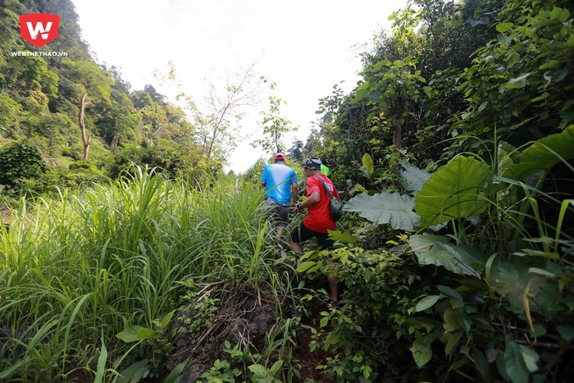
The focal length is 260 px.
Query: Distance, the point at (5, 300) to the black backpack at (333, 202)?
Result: 3.09 meters.
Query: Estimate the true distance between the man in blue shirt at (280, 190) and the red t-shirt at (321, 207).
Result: 0.92 meters.
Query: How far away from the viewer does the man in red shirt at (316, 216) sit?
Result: 2.87 meters.
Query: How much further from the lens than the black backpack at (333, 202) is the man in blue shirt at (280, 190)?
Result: 0.75 meters.
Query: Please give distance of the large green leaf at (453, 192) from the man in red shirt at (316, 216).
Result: 1.43 meters.
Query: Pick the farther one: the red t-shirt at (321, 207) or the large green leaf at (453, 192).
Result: The red t-shirt.
